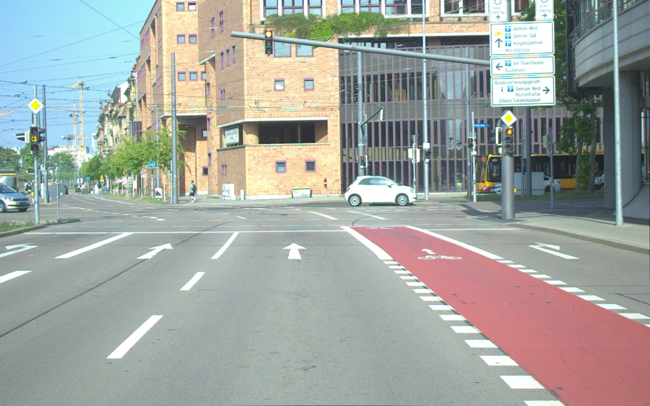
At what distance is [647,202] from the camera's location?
1286 inches

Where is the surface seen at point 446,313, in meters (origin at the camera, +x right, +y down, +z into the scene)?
(1.41, 1.30, 13.30)

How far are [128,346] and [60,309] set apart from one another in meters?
3.14

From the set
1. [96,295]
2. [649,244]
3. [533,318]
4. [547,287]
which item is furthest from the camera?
[649,244]

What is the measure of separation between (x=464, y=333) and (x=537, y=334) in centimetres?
72

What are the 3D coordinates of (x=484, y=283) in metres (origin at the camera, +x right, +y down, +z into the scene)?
(2.36, 1.22, 16.95)

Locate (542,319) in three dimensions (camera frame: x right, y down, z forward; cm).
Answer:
(241, 131, 1270)

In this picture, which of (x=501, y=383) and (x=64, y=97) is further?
(x=64, y=97)

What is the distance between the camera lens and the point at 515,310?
1352 cm

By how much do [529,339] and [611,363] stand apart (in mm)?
1548

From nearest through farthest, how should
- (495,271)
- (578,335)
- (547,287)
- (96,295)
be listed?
(578,335) < (96,295) < (547,287) < (495,271)

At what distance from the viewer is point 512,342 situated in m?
10.9

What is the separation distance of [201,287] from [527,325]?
18.2 ft

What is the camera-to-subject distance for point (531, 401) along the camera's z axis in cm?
802

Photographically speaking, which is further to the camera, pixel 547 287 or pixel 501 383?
pixel 547 287

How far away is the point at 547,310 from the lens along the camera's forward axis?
13463mm

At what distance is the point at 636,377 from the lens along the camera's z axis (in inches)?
354

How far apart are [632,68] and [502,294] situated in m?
18.8

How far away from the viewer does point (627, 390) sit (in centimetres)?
847

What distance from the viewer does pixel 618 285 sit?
54.6 ft

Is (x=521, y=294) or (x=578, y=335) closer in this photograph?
(x=578, y=335)

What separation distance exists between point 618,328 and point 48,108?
29111mm

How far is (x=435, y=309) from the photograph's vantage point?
44.9 feet
